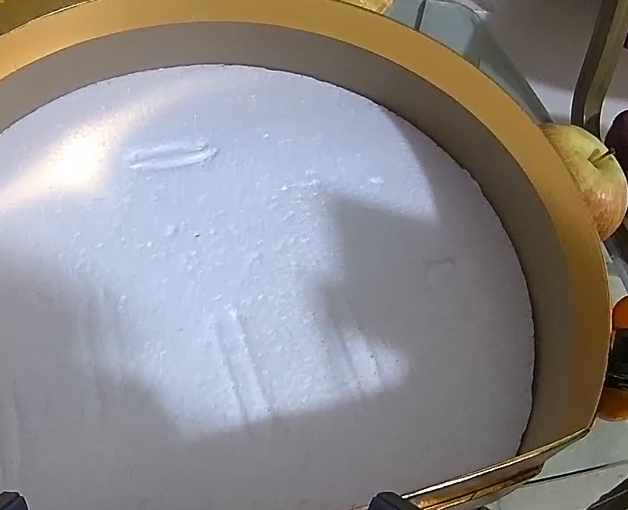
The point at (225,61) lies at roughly 372mm from the camera.
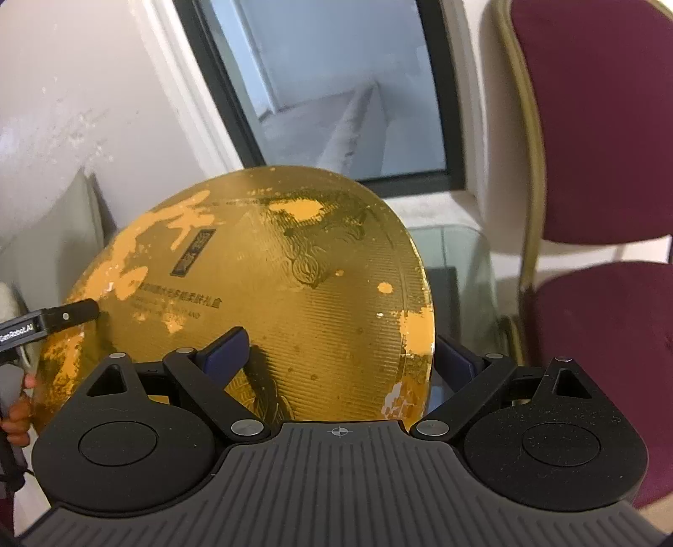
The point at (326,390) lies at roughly 117mm from the camera.
